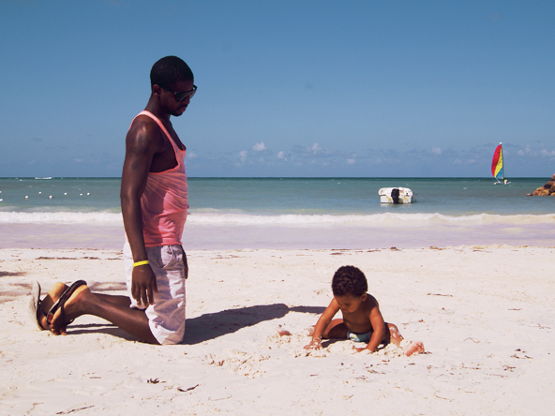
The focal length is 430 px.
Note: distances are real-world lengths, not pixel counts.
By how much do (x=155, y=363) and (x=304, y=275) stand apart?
3.33m

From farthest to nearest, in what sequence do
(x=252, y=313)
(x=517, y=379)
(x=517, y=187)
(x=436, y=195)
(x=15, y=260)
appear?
(x=517, y=187) > (x=436, y=195) > (x=15, y=260) > (x=252, y=313) > (x=517, y=379)

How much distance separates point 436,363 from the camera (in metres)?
2.84

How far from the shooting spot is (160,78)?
114 inches

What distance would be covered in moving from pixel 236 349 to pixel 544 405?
1821mm

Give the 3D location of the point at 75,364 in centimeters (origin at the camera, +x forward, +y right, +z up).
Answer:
(272, -127, -99)

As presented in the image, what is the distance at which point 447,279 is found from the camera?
5666 mm

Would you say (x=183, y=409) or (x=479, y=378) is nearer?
(x=183, y=409)

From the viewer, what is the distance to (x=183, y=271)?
3.08 meters

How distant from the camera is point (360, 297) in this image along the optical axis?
3.05m

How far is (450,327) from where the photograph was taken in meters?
3.64

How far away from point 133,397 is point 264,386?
28.0 inches

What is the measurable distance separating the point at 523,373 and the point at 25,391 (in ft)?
9.39

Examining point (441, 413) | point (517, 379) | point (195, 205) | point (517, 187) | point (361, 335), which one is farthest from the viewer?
point (517, 187)

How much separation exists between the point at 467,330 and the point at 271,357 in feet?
5.54

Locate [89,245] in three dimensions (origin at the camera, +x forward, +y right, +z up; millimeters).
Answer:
(9450, -4164, -839)

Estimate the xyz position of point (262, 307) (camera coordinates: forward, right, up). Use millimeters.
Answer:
(4342, -149, -993)

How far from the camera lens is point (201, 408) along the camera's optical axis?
2.19 m

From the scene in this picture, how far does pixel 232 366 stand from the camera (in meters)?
2.76

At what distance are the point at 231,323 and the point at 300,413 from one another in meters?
1.71

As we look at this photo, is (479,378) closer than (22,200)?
Yes

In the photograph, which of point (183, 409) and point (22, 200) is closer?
point (183, 409)

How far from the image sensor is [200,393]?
7.76 feet
